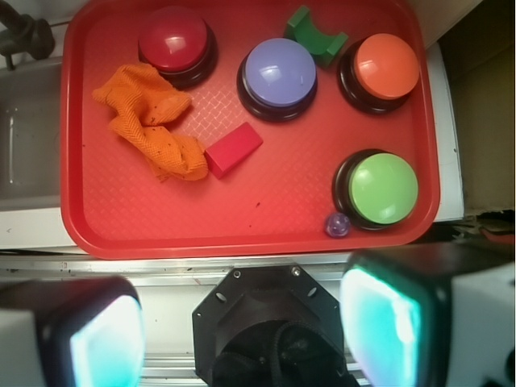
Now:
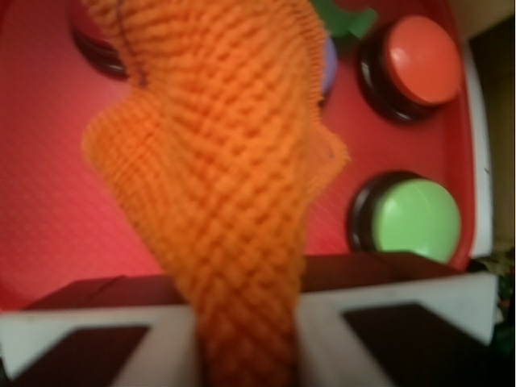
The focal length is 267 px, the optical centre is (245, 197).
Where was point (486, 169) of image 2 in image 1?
[455, 149]
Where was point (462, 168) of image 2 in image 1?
[427, 147]
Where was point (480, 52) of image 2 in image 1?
[447, 54]
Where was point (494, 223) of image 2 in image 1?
[465, 193]
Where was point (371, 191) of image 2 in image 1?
[348, 164]
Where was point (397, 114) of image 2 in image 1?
[371, 108]
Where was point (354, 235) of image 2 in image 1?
[337, 197]
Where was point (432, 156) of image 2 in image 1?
[402, 138]
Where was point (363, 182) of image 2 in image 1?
[344, 158]
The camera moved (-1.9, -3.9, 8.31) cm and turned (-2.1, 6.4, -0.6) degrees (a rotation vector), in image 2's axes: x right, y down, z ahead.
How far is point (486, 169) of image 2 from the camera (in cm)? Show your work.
Match in image 1: (455, 149)
Lens distortion: too large to triangulate
Estimated depth ~ 23.4 cm
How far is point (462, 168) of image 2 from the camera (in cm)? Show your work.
Match in image 1: (427, 147)
Lens distortion: too large to triangulate
Estimated depth ~ 21.5 cm
